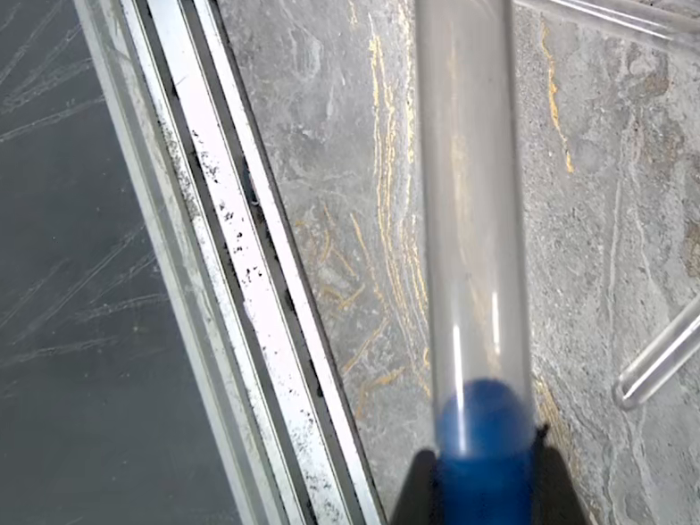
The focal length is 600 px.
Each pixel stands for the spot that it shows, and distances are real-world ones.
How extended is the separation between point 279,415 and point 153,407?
0.085 metres

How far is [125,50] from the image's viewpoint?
0.360 meters

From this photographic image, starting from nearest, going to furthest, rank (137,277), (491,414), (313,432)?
1. (491,414)
2. (313,432)
3. (137,277)

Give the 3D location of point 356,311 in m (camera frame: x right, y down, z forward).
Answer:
(0.006, 0.021, 0.321)

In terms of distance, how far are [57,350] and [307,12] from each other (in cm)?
25.7

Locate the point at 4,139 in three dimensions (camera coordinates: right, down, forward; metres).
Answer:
(-0.202, -0.075, 0.422)

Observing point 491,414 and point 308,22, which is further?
point 308,22

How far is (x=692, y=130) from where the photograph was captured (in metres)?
0.215

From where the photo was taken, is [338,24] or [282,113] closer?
[338,24]

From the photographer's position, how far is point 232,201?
13.61 inches

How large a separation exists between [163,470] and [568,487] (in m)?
0.359

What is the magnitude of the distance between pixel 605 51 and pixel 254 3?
180 millimetres

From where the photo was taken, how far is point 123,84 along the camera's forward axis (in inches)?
14.41

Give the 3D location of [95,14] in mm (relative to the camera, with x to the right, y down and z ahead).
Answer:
(-138, -133, 366)

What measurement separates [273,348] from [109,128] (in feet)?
0.493

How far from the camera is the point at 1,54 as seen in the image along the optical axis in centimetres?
40.9

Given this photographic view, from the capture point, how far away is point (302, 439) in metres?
0.354

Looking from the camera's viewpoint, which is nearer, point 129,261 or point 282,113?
point 282,113

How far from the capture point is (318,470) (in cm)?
35.3

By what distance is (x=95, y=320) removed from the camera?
1.355 feet

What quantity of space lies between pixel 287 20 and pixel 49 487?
1.056ft

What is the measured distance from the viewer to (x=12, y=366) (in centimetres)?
46.0

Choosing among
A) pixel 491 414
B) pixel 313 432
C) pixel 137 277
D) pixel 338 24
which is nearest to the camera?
pixel 491 414
